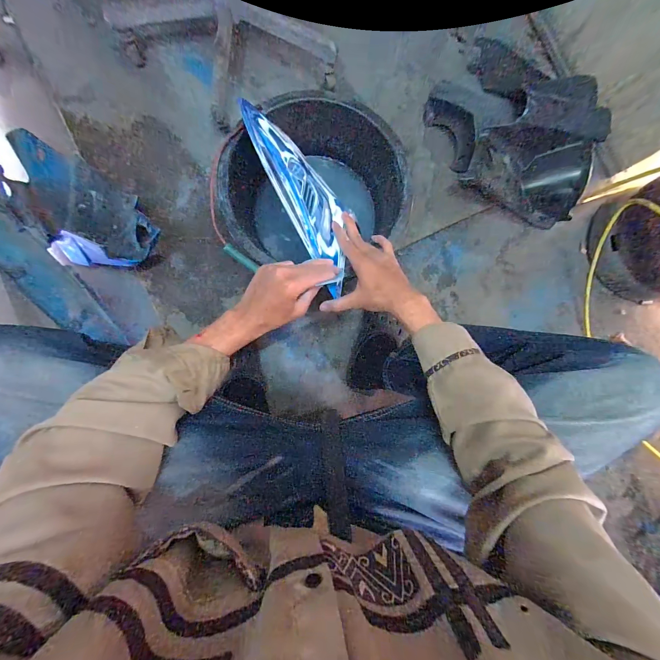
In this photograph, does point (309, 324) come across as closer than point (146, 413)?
No

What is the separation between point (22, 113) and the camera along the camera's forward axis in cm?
77.0

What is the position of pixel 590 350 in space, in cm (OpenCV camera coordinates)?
(32.0, 2.5, 38.2)

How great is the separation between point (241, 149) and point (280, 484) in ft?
1.74

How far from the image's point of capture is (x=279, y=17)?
69.9cm

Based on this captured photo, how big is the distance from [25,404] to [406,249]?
0.76 meters

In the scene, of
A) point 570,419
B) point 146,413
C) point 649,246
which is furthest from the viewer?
point 649,246

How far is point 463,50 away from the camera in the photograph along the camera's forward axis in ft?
2.70

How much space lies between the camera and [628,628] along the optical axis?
0.20 metres

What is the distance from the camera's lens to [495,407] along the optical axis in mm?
364

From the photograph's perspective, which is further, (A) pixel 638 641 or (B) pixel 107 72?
(B) pixel 107 72

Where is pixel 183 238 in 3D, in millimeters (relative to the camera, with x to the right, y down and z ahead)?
(-353, -222, 752)

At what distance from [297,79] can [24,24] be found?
2.312ft

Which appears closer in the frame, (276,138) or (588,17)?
(276,138)

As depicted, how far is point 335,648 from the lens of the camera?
17.6 centimetres

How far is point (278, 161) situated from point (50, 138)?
0.70 metres

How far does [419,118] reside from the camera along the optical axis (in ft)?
2.65

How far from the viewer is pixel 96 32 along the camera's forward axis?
754mm

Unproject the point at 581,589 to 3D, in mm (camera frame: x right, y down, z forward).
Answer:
(184, 190, 228)

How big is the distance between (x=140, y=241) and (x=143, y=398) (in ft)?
1.75

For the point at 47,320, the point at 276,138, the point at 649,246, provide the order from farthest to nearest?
1. the point at 649,246
2. the point at 47,320
3. the point at 276,138

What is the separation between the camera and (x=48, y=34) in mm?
779

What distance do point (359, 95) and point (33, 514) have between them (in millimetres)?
996
